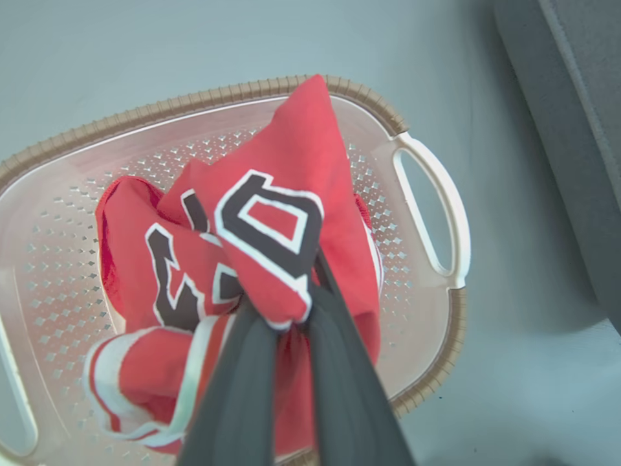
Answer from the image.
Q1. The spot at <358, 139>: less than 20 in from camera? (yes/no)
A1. Yes.

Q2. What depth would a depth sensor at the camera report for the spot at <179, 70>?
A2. Approximately 14.1 in.

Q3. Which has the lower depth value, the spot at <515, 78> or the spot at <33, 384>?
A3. The spot at <33, 384>.

